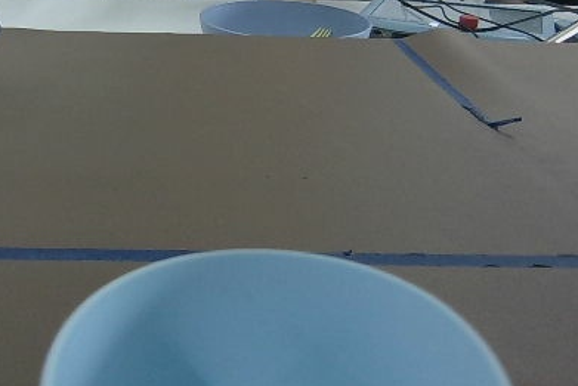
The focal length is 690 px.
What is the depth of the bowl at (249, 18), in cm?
80.9
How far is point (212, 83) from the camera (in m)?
0.548
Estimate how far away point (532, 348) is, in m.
0.266
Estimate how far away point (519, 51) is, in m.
0.665
